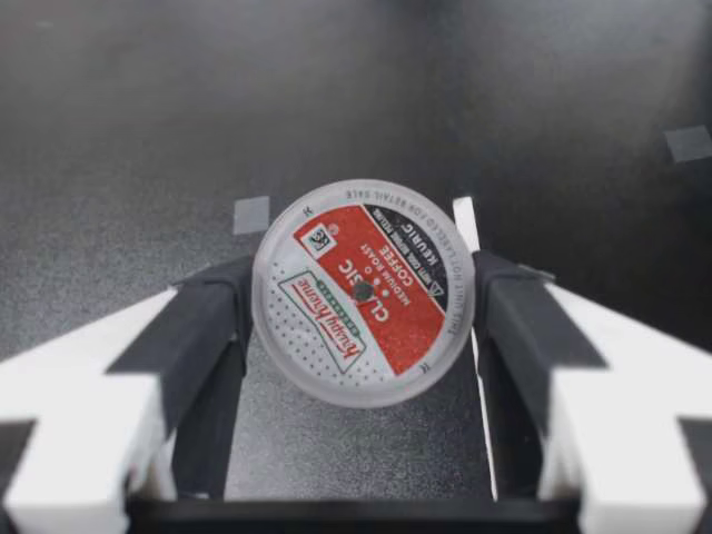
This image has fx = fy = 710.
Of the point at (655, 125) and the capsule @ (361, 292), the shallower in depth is the capsule @ (361, 292).
